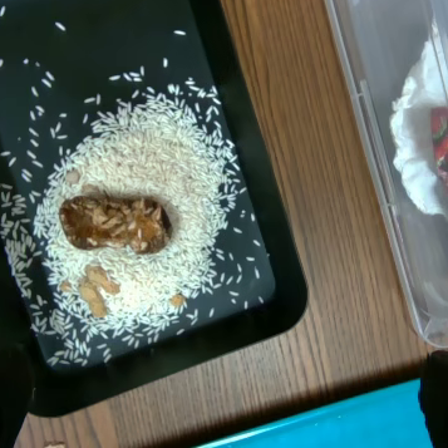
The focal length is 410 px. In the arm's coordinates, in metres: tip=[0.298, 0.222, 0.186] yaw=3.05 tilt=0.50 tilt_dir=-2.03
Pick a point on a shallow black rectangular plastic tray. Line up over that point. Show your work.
Shallow black rectangular plastic tray: at (72, 387)
Where the gripper would land: (172, 273)
Gap right in the picture: about -0.065 m
Gap up in the picture: about -0.073 m
Picture right, in the arm's axes = (cos(yaw), sin(yaw)) = (cos(3.05), sin(3.05)) = (-0.996, 0.091)
Picture up, in the arm's axes = (-sin(yaw), cos(yaw)) = (-0.091, -0.996)
Move = gap right * picture right + gap up * picture up = -0.065 * (-0.996, 0.091) + (-0.073) * (-0.091, -0.996) = (0.071, 0.067) m
Goal = tip + move = (0.298, 0.222) + (0.071, 0.067) = (0.369, 0.289) m
Distance to move = sqrt(0.071^2 + 0.067^2) = 0.098 m
Lined up before the move (within 0.02 m)? 0.098 >= 0.02, so no
